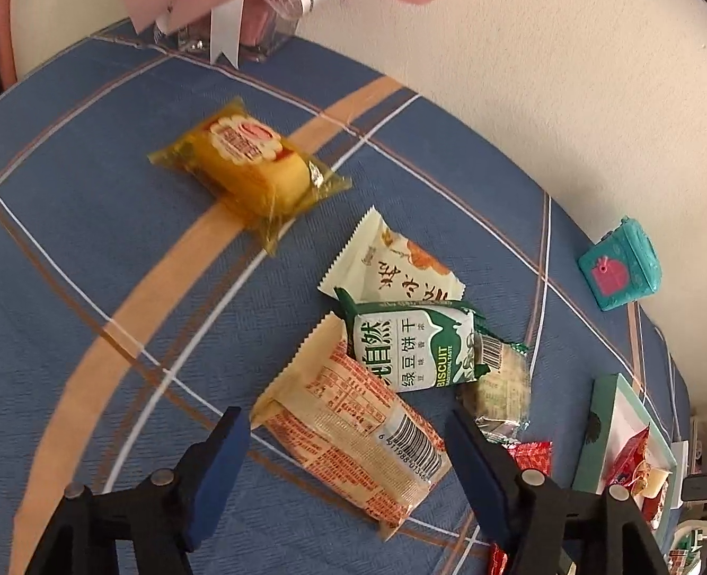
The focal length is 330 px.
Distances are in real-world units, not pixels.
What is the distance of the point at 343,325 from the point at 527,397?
0.437 feet

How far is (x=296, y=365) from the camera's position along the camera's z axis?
0.136 metres

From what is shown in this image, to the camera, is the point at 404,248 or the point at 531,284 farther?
the point at 531,284

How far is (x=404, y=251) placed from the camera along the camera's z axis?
0.194 metres

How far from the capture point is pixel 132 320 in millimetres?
139

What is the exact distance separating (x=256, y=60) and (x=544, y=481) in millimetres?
386

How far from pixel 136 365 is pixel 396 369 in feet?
0.424

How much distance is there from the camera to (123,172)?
171 millimetres

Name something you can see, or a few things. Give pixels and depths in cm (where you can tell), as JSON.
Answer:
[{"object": "blue plaid tablecloth", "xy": [81, 282], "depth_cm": 13.5}, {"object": "barcode", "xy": [413, 446], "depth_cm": 12.9}, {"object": "green-and-white biscuit pouch", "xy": [415, 351], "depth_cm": 15.2}, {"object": "yellow clear-wrapped cake", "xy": [250, 171]}, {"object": "clear-wrapped round biscuit", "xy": [502, 393]}]

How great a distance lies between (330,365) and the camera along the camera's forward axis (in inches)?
5.19

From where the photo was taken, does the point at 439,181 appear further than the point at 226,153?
Yes

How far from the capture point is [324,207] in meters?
0.209

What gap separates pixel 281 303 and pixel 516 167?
330mm

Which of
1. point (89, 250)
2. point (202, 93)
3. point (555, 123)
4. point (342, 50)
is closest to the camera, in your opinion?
point (89, 250)

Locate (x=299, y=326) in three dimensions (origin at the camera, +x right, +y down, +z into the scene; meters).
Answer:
(-0.029, 0.020, 0.170)

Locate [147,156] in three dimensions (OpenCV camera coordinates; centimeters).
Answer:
(-14.1, -9.7, 18.2)

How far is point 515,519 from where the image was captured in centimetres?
5.5

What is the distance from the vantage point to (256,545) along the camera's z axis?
114 mm
